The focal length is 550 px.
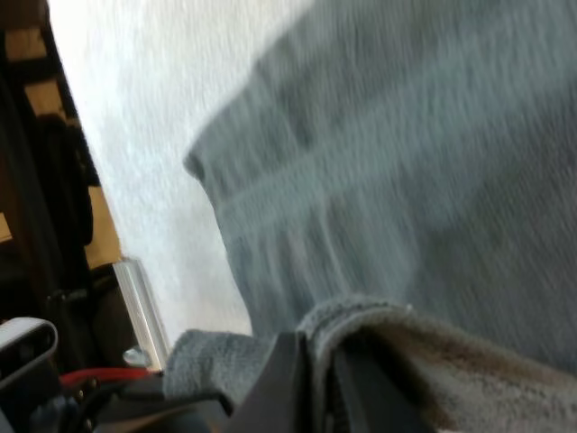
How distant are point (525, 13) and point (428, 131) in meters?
0.053

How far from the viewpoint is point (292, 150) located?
0.282 meters

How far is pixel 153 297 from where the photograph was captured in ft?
1.919

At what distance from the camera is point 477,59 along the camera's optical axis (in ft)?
0.575

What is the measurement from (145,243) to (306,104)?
34.3 centimetres

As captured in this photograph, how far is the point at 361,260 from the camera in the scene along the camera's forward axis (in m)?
0.256

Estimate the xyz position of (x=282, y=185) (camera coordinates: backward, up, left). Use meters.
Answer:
(-0.298, 0.021, 0.007)

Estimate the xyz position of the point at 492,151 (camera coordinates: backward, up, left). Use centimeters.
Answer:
(-18.1, 2.4, -6.5)

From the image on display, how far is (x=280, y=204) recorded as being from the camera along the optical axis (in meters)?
0.304

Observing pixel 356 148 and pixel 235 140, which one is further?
pixel 235 140

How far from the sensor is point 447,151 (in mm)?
195

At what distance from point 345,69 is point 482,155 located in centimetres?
7.3

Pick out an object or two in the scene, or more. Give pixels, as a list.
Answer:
- cloth [433,362]

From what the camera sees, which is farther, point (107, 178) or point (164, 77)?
point (107, 178)

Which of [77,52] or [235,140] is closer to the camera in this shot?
[235,140]

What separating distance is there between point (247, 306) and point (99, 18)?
27.5 centimetres

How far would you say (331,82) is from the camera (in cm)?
23.9

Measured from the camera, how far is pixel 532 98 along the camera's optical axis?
6.47 inches
